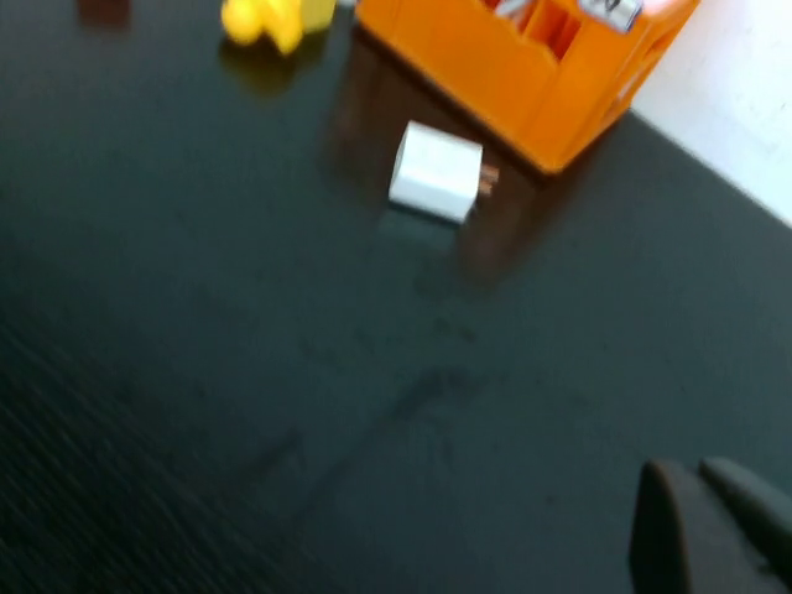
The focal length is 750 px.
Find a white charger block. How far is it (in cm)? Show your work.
Position in the image: (438, 163)
Opposite edges: (396, 159), (477, 186)
Span in pixels = √((477 - 396)² + (186 - 159)²) = 85 px
Physical span ≈ 5.4 cm
Distance = focal length × physical span / span in pixels = 750 × 5.4 / 85 = 47.6 cm
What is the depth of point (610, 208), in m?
0.553
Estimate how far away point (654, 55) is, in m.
0.549
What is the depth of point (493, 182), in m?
0.529
